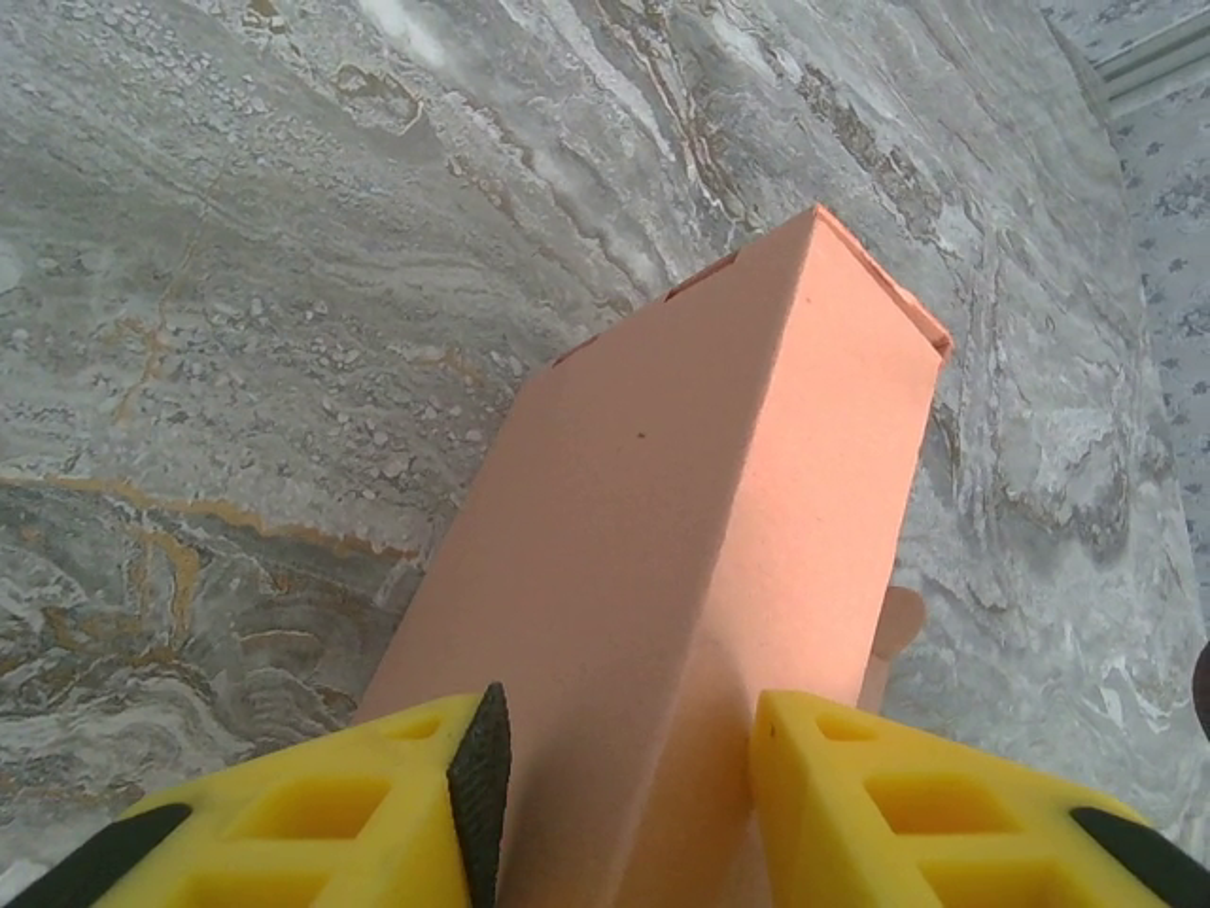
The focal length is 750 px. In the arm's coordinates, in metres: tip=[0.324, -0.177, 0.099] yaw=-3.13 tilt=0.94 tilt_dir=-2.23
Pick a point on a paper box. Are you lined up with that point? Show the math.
Paper box: at (700, 532)
Spot straight below the gripper: (624, 734)
Error right in the image ≈ 0.007 m
Error up in the image ≈ 0.026 m
Image right, in the arm's axes = (cos(yaw), sin(yaw)) = (cos(-3.13), sin(-3.13)) = (-1.000, -0.012)
Image up, in the arm's axes = (-sin(yaw), cos(yaw)) = (0.012, -1.000)
Move = error right * image right + error up * image up = 0.007 * (-1.000, -0.012) + 0.026 * (0.012, -1.000) = (-0.007, -0.026) m
Target = tip + move = (0.324, -0.177) + (-0.007, -0.026) = (0.317, -0.203) m
Length of the move = sqrt((-0.007)^2 + (-0.026)^2) = 0.027 m
Lined up (within 0.02 m)? 0.027 >= 0.02, so no
